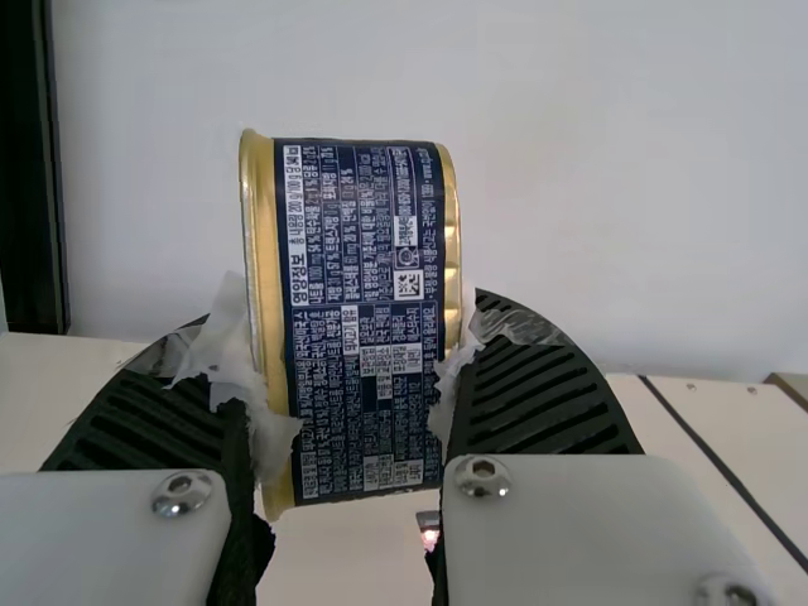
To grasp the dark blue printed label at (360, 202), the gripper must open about 3 centimetres.
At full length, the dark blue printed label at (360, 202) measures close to 8 centimetres.
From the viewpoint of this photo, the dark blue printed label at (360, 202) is 10 centimetres away.
